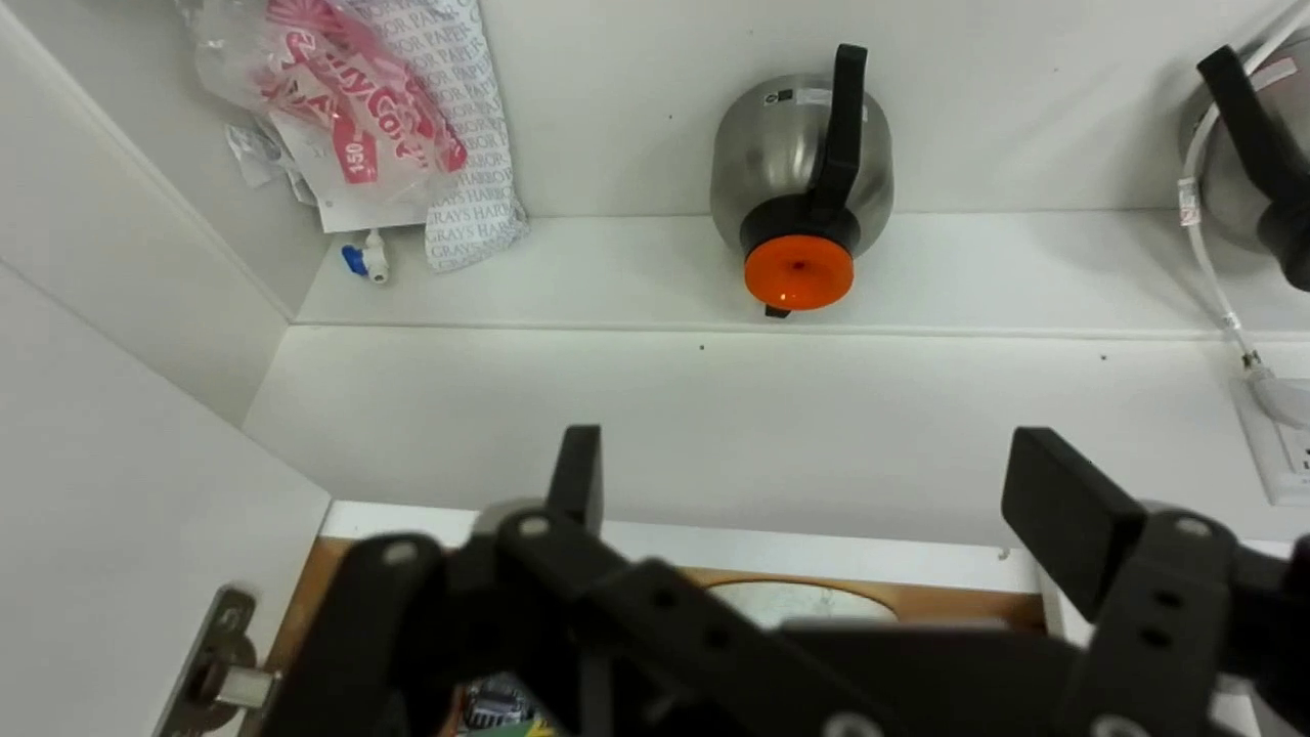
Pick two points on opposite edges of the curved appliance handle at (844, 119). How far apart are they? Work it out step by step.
True size ≈ 13.5 cm
Opposite edges: (826, 219), (859, 46)
Size in pixels = √((859 - 826)² + (219 - 46)²) = 176 px
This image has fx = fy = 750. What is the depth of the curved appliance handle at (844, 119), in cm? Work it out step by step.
Distance = focal length · true size / size in pixels = 750 · 13.5 / 176 = 57.5 cm
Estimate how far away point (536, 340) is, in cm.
79.7
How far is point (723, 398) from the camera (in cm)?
73.4
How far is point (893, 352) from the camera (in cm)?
73.5
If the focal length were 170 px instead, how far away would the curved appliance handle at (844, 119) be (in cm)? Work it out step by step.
Distance = focal length · true size / size in pixels = 170 · 13.5 / 176 = 13.0 cm
